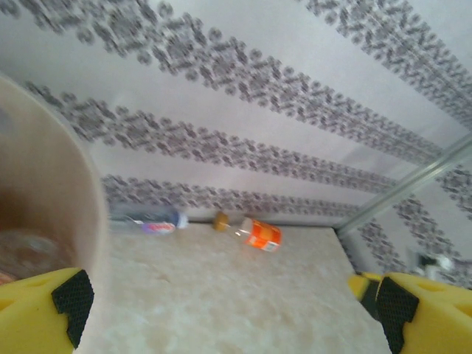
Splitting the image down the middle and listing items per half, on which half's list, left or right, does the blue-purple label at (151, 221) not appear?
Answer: right
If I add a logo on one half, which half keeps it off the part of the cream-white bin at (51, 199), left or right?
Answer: right
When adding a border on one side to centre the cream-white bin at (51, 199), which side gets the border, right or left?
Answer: left
